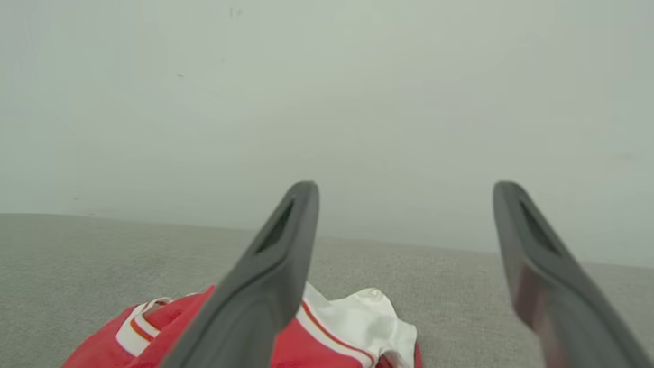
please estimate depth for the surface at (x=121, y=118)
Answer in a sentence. The surface at (x=121, y=118) has a depth from the camera of 31.1 in.
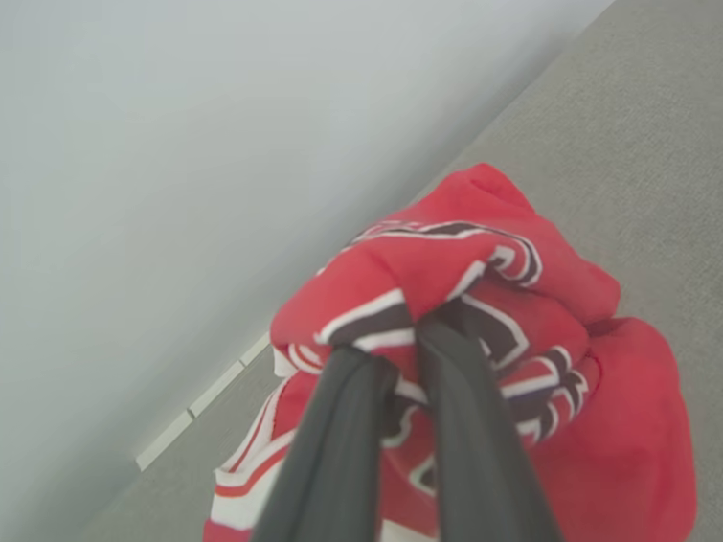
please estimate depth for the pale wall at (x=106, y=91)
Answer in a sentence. The pale wall at (x=106, y=91) has a depth from the camera of 14.5 in.
